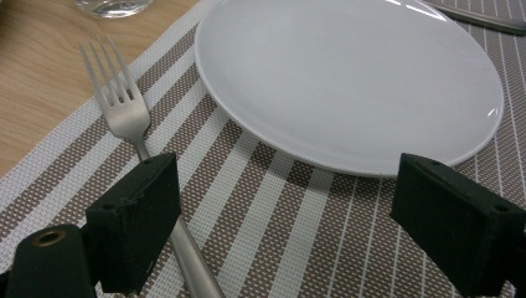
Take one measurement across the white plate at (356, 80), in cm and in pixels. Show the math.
Real size ≈ 18.1 cm
Opposite edges: (207, 88), (501, 88)
Size in the image = 501 - 207 = 294 px
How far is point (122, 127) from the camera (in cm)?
15.0
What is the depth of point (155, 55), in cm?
18.9
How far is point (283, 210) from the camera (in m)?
0.13
